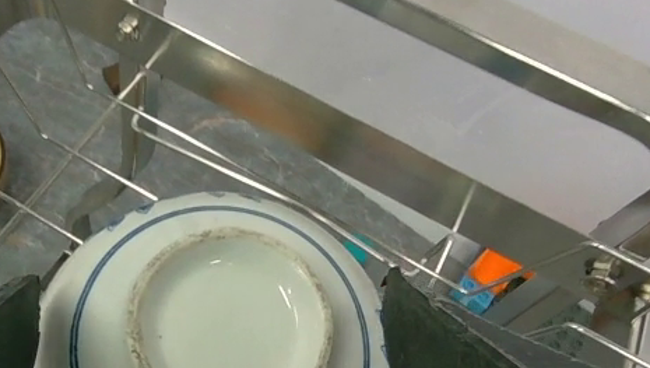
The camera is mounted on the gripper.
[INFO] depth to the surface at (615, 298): 21 centimetres
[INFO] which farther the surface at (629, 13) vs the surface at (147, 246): The surface at (629, 13)
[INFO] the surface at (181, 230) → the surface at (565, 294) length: 15 centimetres
